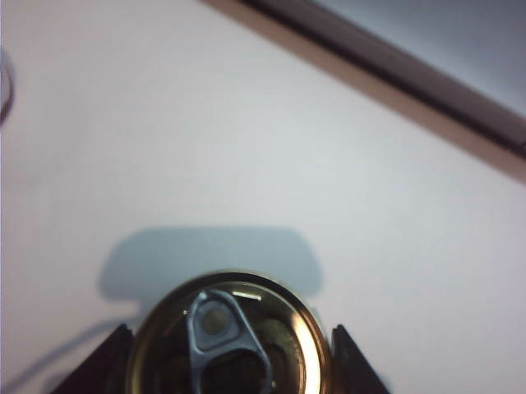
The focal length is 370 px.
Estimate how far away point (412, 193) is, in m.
0.161
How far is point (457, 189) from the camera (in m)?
0.163
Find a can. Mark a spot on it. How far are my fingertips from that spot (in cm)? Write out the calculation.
Where the fingertips would meet: at (232, 341), depth ~ 9.6 cm
Can: at (271, 349), depth ~ 9.5 cm
Ahead = object depth - fingertip depth = 9.5 - 9.6 = -0.1 cm
Right of the fingertips ~ 1.0 cm
Down from the fingertips ~ 0.2 cm
Straight-line distance = sqrt(ahead**2 + right**2 + down**2) = sqrt((-0.1)**2 + 1.0**2 + 0.2**2) = 1.0 cm
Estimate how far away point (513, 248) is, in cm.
15.6
